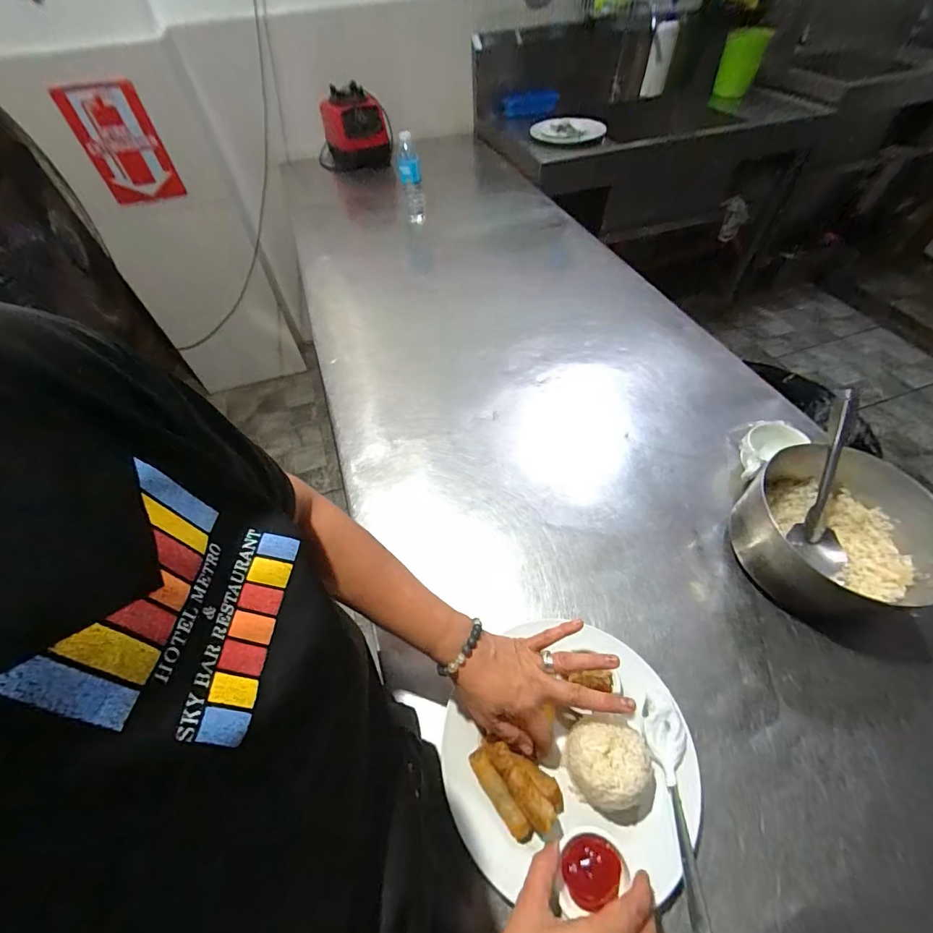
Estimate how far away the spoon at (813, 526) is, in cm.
54.1
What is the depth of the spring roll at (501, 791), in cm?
40.9
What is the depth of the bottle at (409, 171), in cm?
114.5
